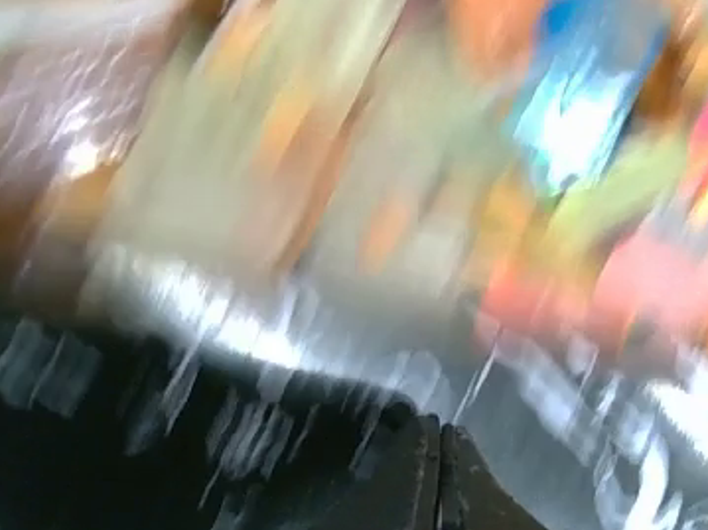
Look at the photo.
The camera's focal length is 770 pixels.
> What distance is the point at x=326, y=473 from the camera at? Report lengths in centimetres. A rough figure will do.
About 14 cm.
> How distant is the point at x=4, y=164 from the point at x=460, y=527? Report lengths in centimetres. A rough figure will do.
About 7 cm.
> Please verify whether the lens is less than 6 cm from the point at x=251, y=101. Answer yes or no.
No.
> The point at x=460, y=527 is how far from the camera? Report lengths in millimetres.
About 88 mm.
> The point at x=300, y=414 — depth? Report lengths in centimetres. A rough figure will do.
About 14 cm.
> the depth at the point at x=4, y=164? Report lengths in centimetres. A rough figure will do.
About 10 cm.
